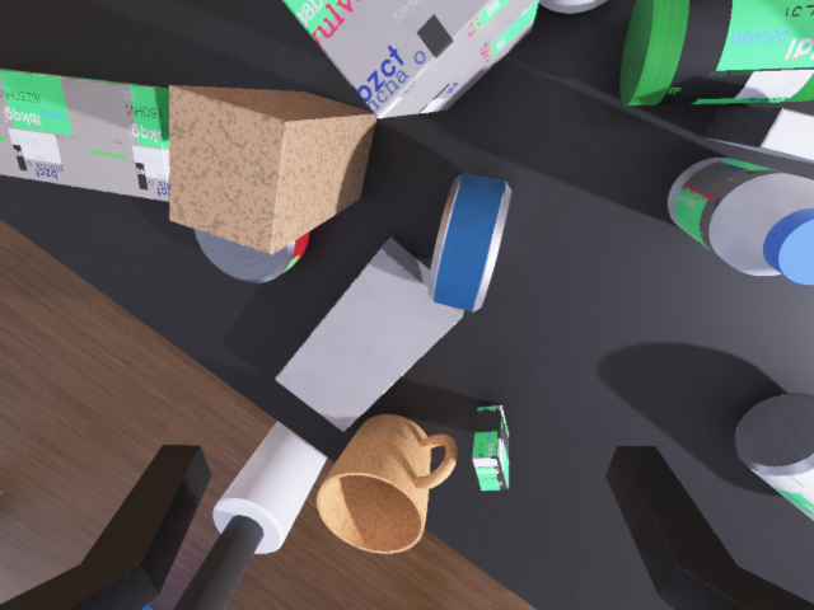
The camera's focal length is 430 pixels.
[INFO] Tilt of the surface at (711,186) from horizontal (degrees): 90
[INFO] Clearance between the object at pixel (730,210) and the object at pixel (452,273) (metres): 0.101
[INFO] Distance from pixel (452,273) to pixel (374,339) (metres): 0.117
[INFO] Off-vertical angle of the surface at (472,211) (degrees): 47
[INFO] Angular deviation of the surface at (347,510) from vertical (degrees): 5
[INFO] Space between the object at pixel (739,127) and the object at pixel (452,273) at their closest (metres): 0.116
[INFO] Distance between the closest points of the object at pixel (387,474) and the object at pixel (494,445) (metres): 0.016
